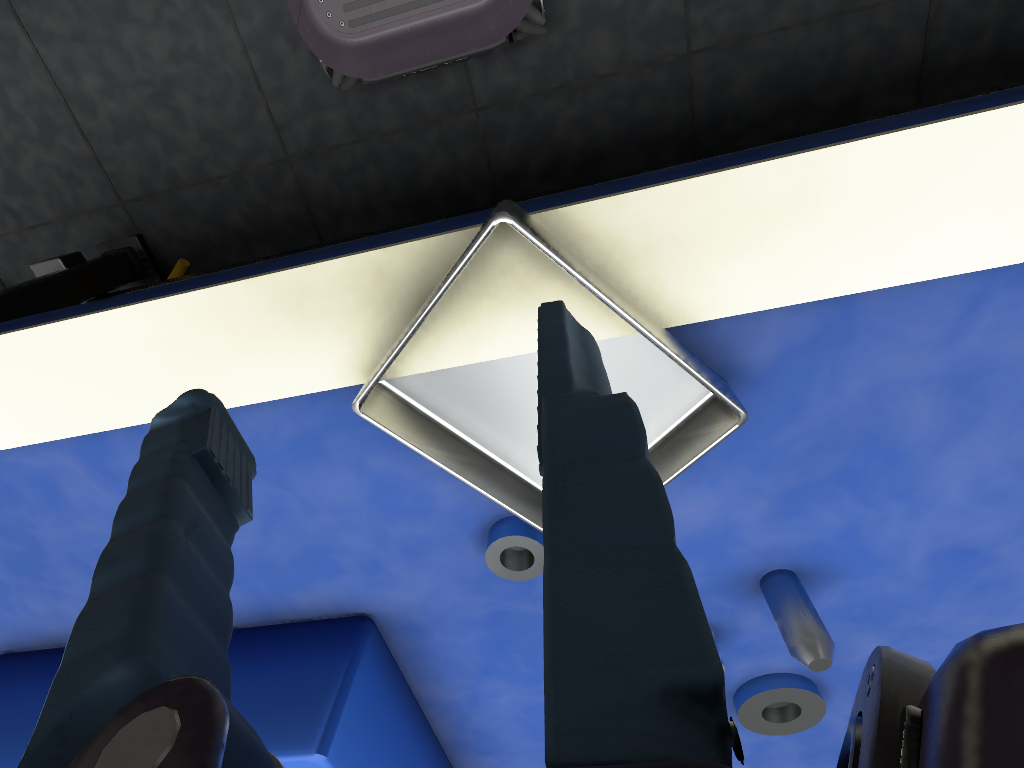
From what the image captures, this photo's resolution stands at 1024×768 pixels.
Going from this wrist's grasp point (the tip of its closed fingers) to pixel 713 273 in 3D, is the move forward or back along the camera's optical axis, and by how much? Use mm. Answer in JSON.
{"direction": "forward", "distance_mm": 53}

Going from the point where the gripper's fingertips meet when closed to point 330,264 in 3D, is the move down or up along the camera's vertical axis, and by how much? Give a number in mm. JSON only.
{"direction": "up", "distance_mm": 46}

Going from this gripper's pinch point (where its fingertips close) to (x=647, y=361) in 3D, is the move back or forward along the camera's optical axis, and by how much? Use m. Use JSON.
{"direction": "forward", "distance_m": 0.079}

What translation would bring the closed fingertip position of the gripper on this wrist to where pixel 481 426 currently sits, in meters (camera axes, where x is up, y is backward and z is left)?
(-0.039, -0.105, 0.031)

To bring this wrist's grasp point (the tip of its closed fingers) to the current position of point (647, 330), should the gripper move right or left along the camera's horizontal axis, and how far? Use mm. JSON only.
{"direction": "right", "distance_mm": 50}

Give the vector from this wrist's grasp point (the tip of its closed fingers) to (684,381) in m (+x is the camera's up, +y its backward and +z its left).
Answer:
(-0.013, -0.084, -0.082)

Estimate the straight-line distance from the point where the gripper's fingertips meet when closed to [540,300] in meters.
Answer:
0.070

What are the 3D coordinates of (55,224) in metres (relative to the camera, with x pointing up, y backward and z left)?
(0.383, -1.209, 1.096)

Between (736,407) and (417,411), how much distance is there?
17.2 cm

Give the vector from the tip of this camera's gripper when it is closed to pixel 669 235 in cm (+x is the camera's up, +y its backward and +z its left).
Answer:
(5.6, -4.5, -6.2)

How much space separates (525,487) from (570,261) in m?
0.149

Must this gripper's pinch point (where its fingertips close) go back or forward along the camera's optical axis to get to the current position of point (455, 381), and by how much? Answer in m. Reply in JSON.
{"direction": "forward", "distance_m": 0.092}

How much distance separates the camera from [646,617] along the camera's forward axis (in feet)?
0.221

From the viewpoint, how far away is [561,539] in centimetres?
8.2

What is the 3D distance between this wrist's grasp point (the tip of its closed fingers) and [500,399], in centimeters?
10.0

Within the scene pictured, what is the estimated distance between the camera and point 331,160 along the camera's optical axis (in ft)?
3.628

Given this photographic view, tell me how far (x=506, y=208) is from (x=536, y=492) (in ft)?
0.574

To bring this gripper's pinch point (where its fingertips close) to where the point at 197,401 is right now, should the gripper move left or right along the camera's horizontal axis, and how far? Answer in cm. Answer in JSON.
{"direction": "left", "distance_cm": 12.1}

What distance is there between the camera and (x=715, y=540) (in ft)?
1.104

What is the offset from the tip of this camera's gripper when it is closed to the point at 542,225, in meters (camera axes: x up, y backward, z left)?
(0.061, -0.046, -0.002)
